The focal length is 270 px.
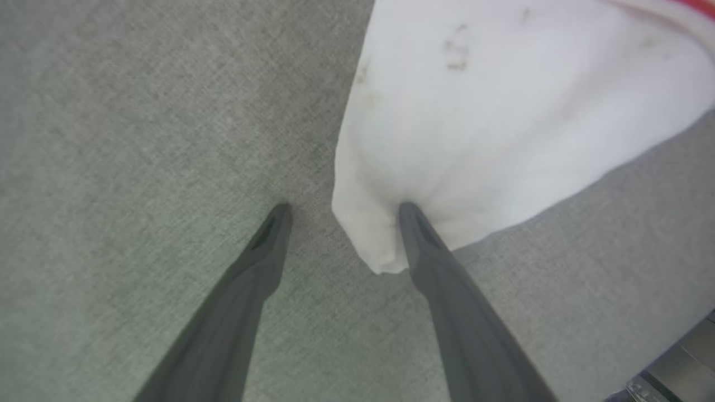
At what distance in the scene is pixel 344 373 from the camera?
0.113 m

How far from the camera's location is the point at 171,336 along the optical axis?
0.104 metres

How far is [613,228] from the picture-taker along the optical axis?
0.348ft

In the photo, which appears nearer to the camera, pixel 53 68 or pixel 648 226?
pixel 53 68

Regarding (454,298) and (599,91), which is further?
(599,91)

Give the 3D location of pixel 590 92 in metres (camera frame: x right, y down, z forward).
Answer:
(0.078, -0.033, 0.087)

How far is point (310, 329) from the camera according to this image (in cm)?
10.6

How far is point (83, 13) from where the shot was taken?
82mm

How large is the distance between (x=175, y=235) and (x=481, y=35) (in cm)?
12.2

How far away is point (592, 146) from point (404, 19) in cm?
7.9

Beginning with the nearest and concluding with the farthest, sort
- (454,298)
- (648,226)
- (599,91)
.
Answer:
1. (454,298)
2. (599,91)
3. (648,226)

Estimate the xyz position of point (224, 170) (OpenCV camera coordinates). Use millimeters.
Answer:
(-44, -7, 91)

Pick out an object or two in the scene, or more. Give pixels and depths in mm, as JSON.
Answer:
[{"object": "white sleeve", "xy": [503, 111], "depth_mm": 89}]

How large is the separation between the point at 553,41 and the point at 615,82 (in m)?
0.026

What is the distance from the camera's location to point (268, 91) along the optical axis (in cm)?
8.7

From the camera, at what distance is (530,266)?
0.351 ft

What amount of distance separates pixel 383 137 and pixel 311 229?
0.040 m

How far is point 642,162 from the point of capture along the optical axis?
0.326 ft
